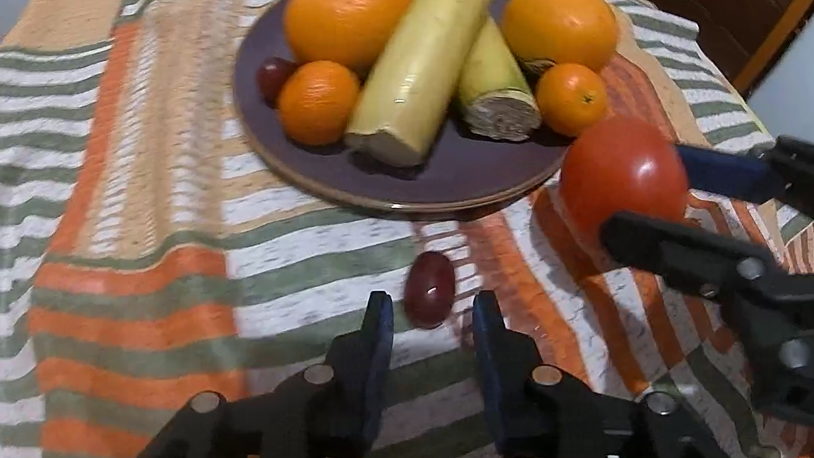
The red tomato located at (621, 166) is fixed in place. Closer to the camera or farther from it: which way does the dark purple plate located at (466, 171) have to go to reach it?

Closer.

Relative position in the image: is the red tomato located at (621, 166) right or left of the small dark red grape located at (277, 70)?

Right.

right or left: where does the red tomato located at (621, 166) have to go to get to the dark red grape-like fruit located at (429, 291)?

Left.

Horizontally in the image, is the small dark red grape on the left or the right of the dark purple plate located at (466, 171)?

Left.

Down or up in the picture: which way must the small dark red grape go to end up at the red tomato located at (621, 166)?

Down.

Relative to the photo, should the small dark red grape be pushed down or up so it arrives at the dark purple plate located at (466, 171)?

Down.

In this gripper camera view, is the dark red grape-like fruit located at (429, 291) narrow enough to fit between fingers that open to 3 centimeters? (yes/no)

Yes.

